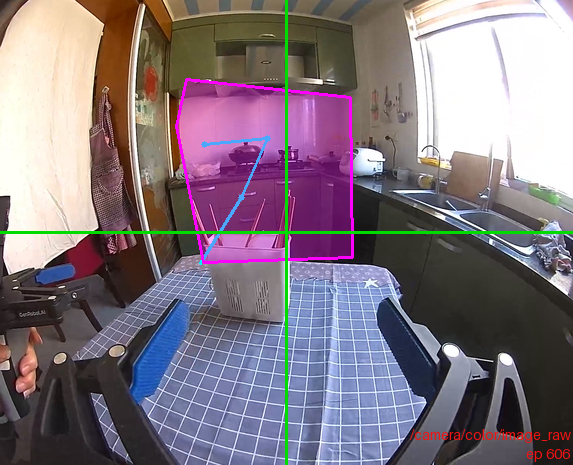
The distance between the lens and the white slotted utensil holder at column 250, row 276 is 0.38 m.
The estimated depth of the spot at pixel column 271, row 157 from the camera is 2.30 m.
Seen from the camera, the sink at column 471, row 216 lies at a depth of 0.78 m.
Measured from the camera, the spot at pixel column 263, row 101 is 2.09 m away.
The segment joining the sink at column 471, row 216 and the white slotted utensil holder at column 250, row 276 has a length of 0.97 m.
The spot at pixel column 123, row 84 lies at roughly 0.90 m from the camera.
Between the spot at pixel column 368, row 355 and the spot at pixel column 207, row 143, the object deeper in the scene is the spot at pixel column 207, row 143.
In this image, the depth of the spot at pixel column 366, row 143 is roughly 1.95 m.
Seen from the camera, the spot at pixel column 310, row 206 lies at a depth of 2.02 m.
